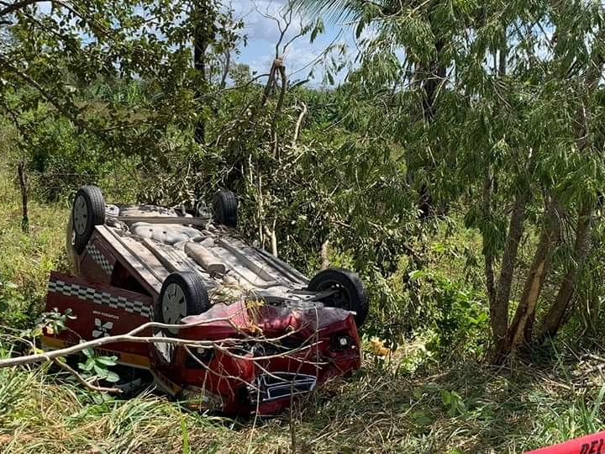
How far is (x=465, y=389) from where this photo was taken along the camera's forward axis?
5.32m

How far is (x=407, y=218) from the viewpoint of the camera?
6.51 m

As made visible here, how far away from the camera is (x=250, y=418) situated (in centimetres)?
534

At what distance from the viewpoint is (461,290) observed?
8.31 meters

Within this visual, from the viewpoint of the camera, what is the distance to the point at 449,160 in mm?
5005

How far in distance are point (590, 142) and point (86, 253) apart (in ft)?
16.4

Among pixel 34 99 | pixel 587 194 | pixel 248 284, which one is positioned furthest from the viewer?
pixel 34 99

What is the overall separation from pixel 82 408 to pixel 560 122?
137 inches

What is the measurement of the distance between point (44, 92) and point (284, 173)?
116 inches

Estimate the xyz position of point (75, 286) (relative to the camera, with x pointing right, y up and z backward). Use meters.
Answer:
(-1.94, -0.51, -6.21)

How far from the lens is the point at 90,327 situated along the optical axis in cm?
613

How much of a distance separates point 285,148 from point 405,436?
16.9 feet

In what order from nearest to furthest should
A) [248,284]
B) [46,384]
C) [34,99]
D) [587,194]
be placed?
[587,194] < [46,384] < [248,284] < [34,99]

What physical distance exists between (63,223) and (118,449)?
9854mm

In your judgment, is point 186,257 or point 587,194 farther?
point 186,257

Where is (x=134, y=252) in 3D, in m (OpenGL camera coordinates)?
(-1.53, -0.23, -6.65)

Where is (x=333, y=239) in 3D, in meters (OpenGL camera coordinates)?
(0.36, -0.14, -8.73)

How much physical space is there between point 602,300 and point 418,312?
2514mm

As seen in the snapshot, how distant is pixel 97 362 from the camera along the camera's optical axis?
4867 millimetres

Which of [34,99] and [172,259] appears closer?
[172,259]

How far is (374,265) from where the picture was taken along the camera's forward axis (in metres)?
7.74

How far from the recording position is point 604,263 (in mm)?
5440

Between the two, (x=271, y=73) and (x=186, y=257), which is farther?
(x=271, y=73)
